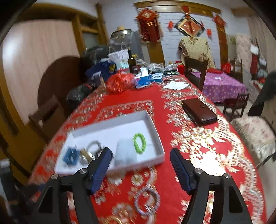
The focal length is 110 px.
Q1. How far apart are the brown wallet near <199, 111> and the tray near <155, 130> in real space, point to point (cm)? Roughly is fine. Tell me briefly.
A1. Looks like 19 centimeters.

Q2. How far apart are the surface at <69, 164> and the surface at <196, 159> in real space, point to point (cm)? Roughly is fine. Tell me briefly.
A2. Looks like 39 centimeters.

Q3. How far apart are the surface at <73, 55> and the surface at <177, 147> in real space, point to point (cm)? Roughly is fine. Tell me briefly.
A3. Looks like 189 centimeters.

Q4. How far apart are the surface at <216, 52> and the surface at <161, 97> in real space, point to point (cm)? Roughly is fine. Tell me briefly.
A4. Looks like 303 centimeters.

